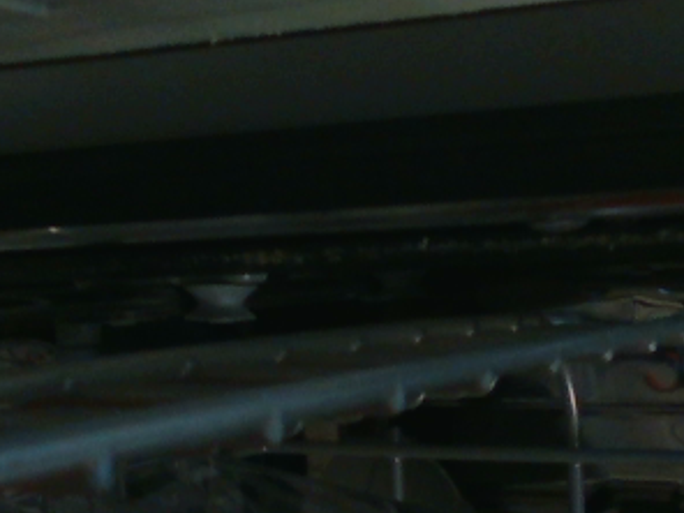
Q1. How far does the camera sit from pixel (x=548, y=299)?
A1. roughly 40.8 centimeters

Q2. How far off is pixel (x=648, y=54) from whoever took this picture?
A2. roughly 36.7 centimeters

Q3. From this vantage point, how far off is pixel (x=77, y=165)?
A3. roughly 44.3 centimeters

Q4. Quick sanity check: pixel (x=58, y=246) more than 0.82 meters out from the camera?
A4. no

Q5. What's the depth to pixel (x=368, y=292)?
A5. roughly 42.5 centimeters

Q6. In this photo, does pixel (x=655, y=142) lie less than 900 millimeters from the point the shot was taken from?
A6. yes

